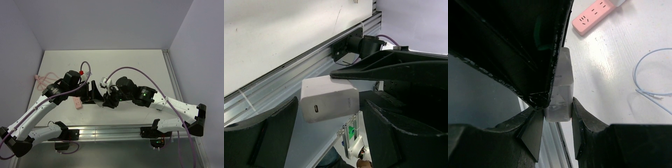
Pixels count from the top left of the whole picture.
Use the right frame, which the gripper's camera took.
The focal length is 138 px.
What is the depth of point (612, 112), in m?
0.353
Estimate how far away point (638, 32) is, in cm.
36.3
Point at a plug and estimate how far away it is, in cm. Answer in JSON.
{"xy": [659, 96], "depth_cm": 33.5}
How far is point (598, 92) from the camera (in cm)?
36.6
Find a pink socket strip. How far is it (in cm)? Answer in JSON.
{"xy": [595, 15], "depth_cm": 36.3}
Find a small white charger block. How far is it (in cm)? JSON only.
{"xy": [561, 75], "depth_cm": 11.3}
